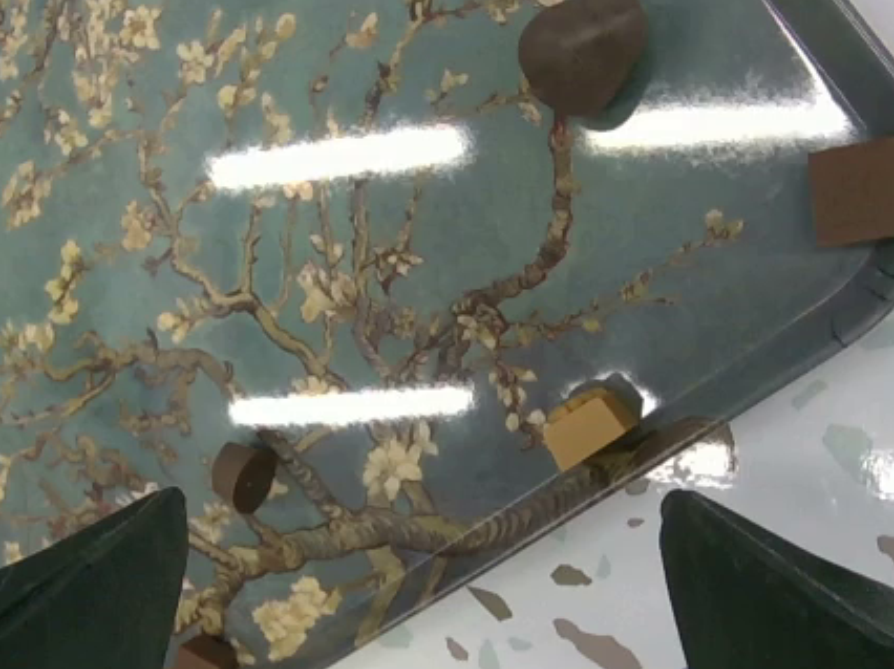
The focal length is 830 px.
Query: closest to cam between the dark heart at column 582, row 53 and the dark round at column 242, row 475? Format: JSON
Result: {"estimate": "dark heart"}
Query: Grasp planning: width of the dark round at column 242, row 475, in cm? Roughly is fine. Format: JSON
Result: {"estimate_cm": 2}
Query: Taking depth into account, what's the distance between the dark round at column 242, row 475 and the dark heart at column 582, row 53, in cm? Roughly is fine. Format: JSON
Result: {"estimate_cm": 17}
